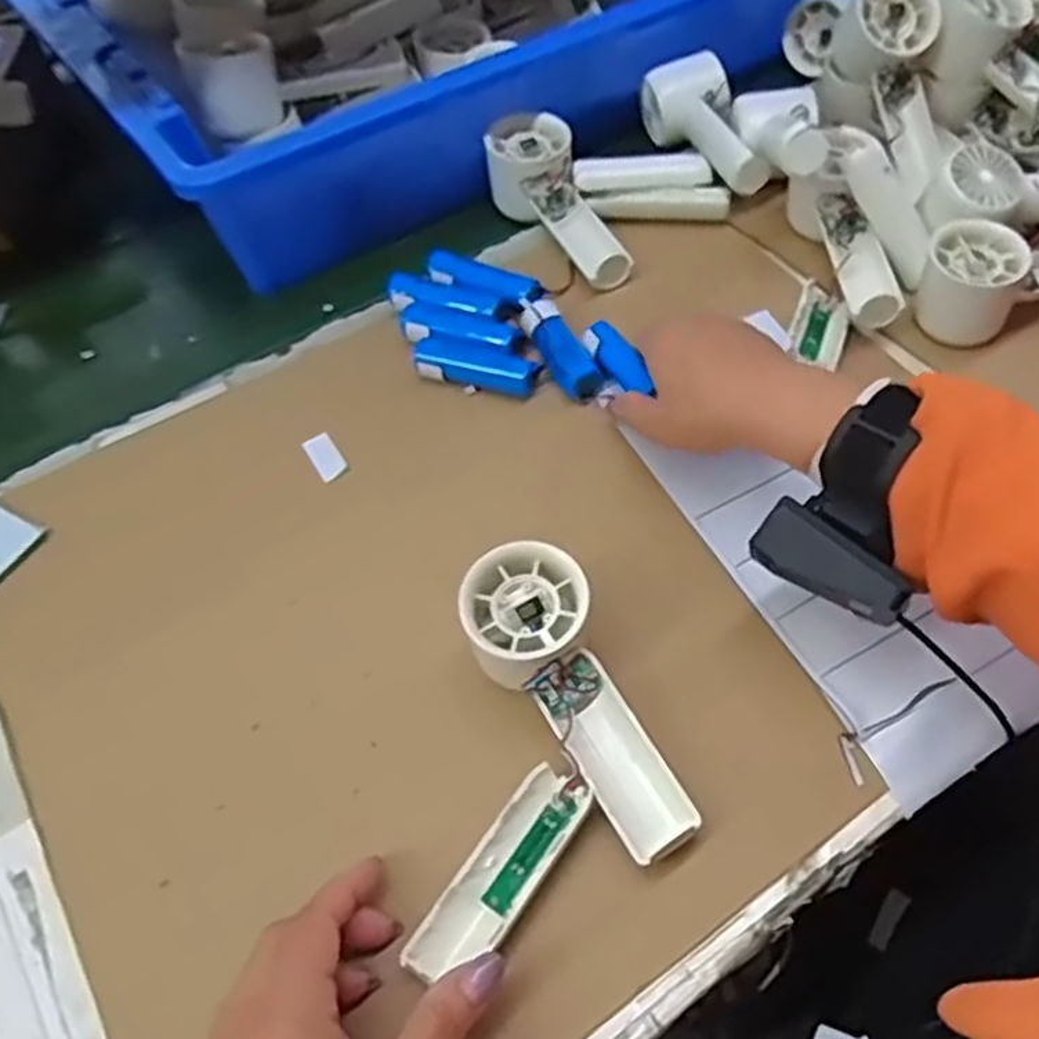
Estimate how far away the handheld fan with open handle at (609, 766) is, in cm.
40.0
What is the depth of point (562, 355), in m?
0.54
